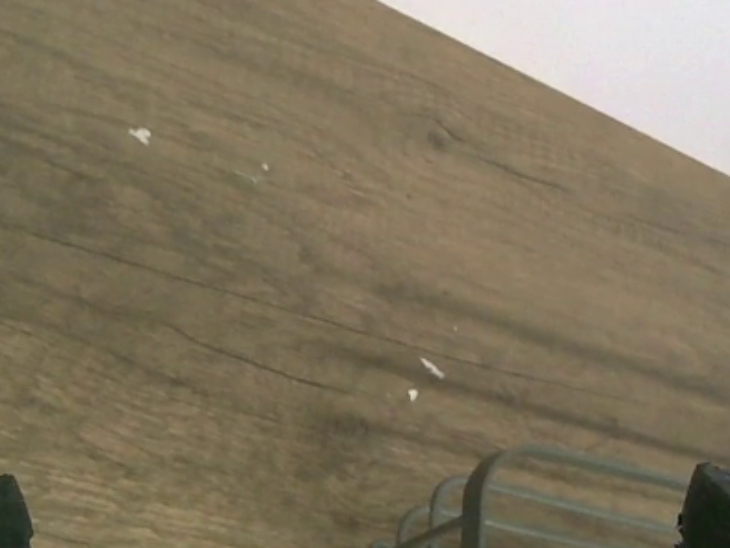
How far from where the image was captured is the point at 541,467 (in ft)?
1.259

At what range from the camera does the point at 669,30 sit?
0.469 meters

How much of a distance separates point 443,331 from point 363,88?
0.500 feet

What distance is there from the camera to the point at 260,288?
13.54 inches

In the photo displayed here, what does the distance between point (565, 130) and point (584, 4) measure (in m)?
0.087

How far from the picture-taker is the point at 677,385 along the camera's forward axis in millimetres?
460

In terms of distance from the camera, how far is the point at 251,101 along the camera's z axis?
1.264ft

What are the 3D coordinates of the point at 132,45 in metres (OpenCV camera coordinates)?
(-0.118, -0.116, 0.362)

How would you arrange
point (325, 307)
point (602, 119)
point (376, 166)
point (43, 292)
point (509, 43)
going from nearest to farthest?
point (43, 292) < point (325, 307) < point (376, 166) < point (509, 43) < point (602, 119)

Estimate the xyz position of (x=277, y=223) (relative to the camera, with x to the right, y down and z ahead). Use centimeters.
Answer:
(-4.4, -2.5, 36.3)

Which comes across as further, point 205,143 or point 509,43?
point 509,43

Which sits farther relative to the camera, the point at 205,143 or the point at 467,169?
the point at 467,169

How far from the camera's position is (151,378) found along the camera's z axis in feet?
0.994

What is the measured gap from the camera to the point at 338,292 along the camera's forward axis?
365mm

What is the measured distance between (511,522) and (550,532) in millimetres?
24

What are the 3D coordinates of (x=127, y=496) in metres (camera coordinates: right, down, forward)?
(-0.092, 0.086, 0.281)

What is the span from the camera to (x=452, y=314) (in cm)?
39.4

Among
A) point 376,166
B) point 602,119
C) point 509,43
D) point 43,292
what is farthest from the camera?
point 602,119

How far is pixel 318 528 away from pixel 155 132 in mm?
198

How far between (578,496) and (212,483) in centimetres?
19.9

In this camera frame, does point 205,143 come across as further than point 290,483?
Yes

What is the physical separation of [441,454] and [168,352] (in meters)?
0.140

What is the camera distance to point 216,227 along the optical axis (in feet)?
1.134
